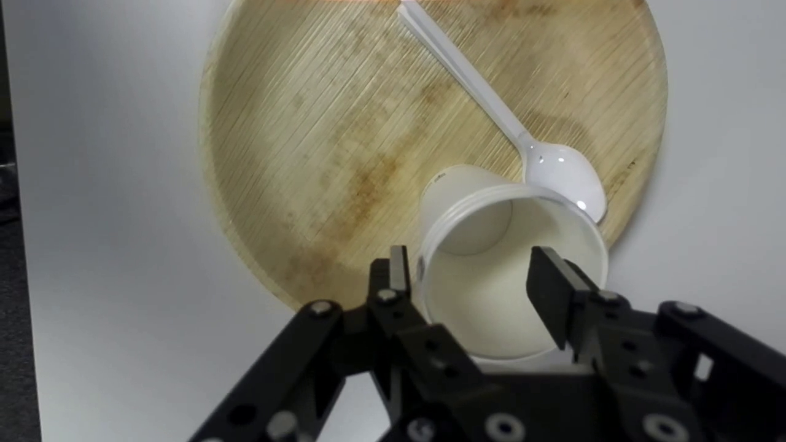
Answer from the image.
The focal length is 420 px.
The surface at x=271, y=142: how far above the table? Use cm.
Roughly 3.4 cm.
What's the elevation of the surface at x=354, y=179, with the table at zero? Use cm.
Roughly 2.4 cm.
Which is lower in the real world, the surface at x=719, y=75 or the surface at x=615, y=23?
The surface at x=719, y=75.
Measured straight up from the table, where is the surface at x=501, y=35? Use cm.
Roughly 2.6 cm.
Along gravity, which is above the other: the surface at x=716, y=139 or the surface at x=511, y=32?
The surface at x=511, y=32.
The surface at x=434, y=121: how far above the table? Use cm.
Roughly 2.4 cm.
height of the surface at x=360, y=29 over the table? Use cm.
Roughly 3.0 cm.
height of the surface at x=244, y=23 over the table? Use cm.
Roughly 4.8 cm.
